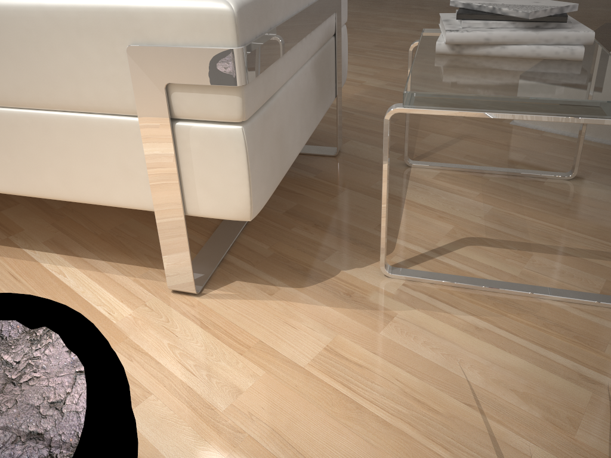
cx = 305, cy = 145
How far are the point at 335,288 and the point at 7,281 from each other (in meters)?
0.69

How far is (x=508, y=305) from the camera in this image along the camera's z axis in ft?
3.23

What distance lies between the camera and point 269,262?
1131mm

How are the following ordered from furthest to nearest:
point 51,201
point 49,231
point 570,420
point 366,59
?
point 366,59
point 51,201
point 49,231
point 570,420

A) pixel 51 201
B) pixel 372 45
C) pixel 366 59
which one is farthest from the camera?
pixel 372 45

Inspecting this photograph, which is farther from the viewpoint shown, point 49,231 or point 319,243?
point 49,231

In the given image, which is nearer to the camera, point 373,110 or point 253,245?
point 253,245

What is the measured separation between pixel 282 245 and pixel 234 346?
0.31 metres

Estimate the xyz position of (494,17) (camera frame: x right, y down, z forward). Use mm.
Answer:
(397, -269, 1097)

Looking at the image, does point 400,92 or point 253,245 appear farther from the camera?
point 400,92

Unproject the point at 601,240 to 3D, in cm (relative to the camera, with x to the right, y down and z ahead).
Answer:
(66, 21, 117)

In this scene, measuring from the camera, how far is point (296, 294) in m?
1.03

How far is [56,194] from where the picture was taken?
1.03m

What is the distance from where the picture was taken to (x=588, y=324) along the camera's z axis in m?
0.93

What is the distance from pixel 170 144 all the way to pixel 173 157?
0.03m

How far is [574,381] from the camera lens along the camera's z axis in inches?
32.3

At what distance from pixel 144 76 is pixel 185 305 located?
1.49ft

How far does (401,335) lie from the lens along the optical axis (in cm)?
92

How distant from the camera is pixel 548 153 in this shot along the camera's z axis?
5.20ft

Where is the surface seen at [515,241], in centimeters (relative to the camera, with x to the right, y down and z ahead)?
(47, 22, 117)

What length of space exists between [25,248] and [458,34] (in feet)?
3.55

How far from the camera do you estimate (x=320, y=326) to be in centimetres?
95

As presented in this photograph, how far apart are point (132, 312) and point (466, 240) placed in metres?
0.73
